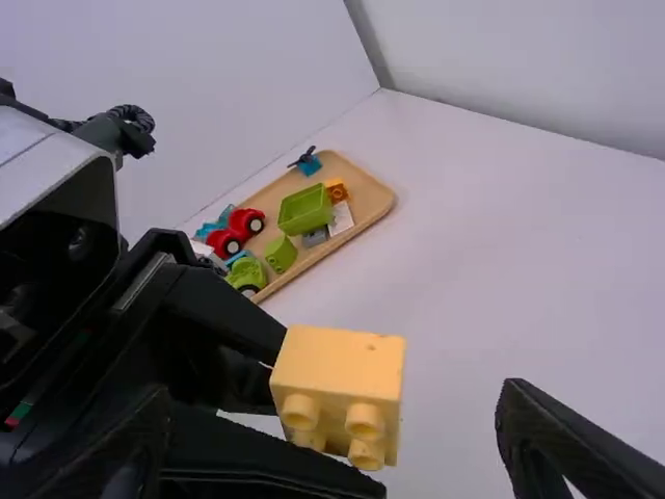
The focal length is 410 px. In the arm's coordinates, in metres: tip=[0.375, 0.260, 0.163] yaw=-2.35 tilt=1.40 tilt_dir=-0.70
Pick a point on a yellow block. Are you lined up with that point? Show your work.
Yellow block: at (338, 368)
Where the gripper would land if lowered straight down: (341, 409)
Offset right in the picture ≈ 0.001 m
Offset up in the picture ≈ 0.011 m
Picture right, in the arm's axes = (cos(yaw), sin(yaw)) = (cos(-2.35), sin(-2.35)) = (-0.703, -0.711)
Picture up, in the arm's axes = (-sin(yaw), cos(yaw)) = (0.711, -0.703)
Move = offset right × picture right + offset up × picture up = 0.001 × (-0.703, -0.711) + 0.011 × (0.711, -0.703) = (0.007, -0.008) m
New position = tip + move = (0.375, 0.260) + (0.007, -0.008) = (0.382, 0.252) m
Distance to move = √(0.007² + (-0.008)²) = 0.011 m
Lined up (within 0.02 m)? 0.011 < 0.02, so yes
